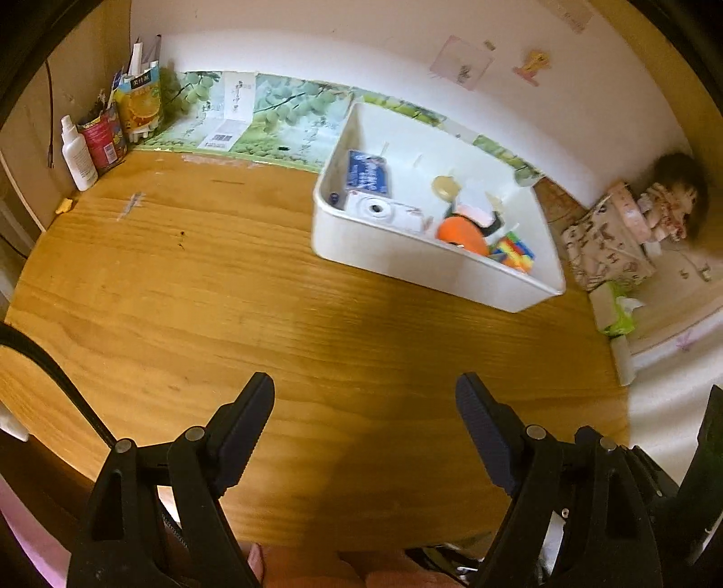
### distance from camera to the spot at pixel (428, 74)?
0.289 metres

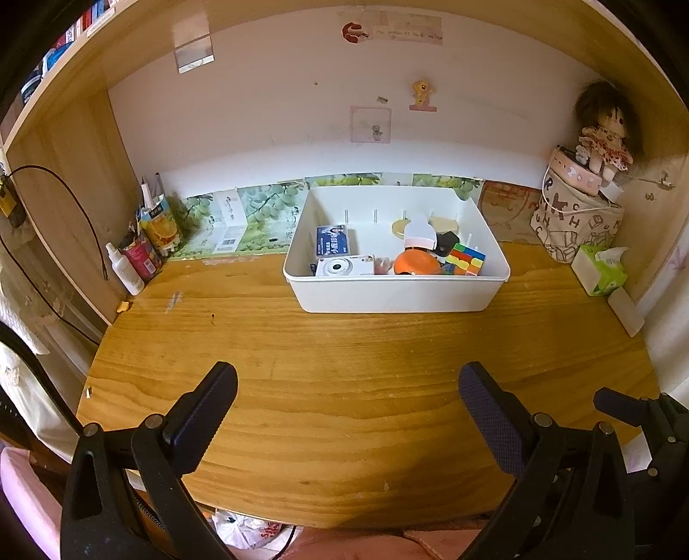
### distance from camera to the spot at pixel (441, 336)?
0.356 metres

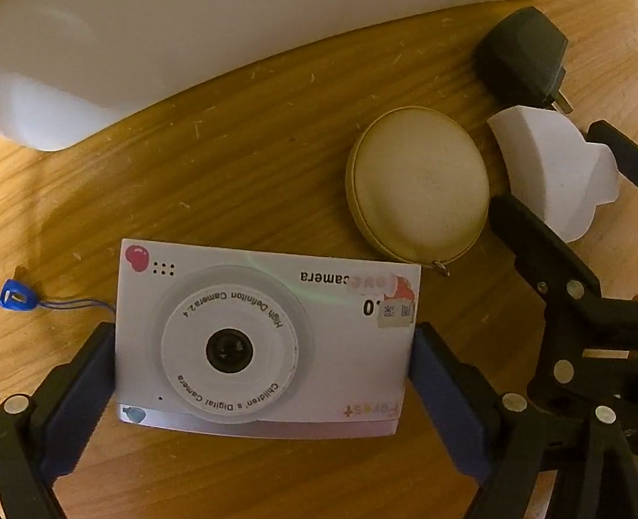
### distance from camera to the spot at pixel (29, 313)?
0.100 metres

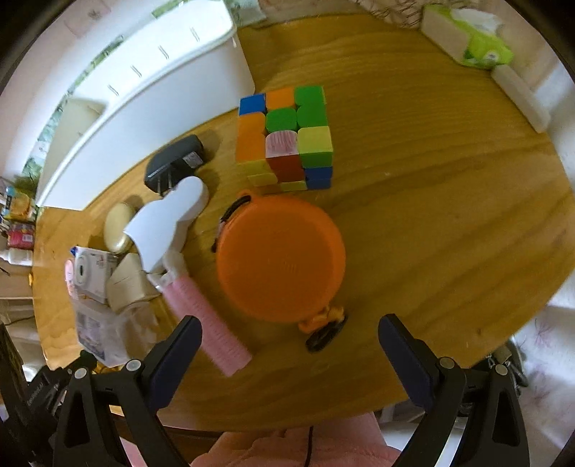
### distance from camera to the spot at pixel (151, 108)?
0.126 metres

